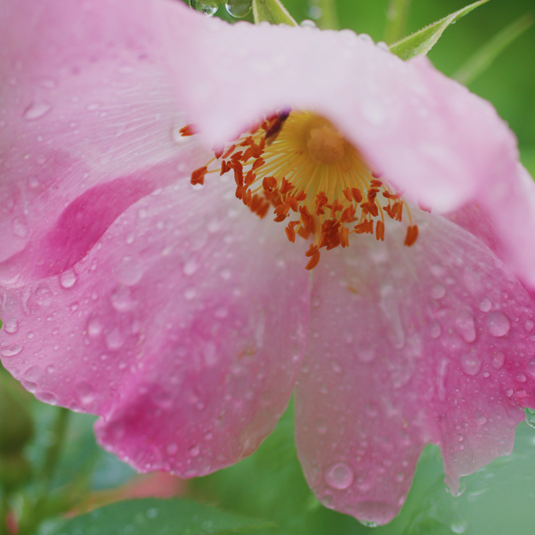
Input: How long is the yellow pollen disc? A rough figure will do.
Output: 2 cm
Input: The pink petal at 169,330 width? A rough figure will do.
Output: 2 cm
